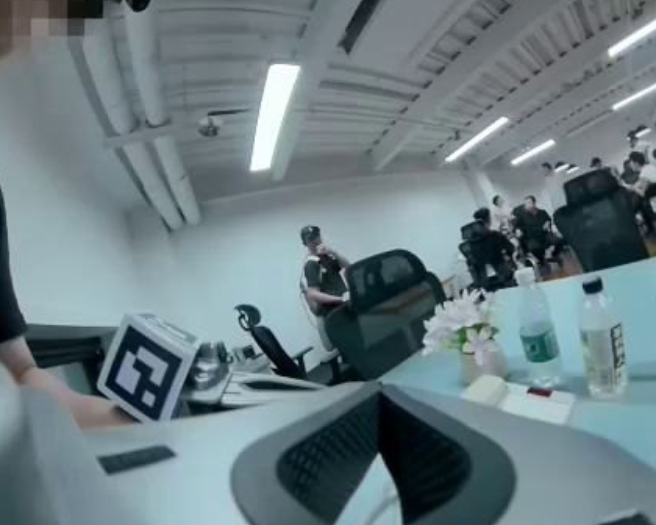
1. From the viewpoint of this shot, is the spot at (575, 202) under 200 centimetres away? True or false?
True
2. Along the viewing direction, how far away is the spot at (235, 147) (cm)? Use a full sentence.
From the lens, the spot at (235, 147) is about 263 centimetres away.
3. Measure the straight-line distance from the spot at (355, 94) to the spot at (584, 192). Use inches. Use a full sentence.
The segment joining the spot at (355, 94) and the spot at (584, 192) has a length of 93 inches.
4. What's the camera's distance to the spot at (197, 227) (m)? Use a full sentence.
Seen from the camera, the spot at (197, 227) lies at a depth of 2.80 metres.
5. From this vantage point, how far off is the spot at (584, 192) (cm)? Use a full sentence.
In camera coordinates, the spot at (584, 192) has a depth of 74 centimetres.
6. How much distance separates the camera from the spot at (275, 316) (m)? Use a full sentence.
The spot at (275, 316) has a depth from the camera of 2.81 metres.
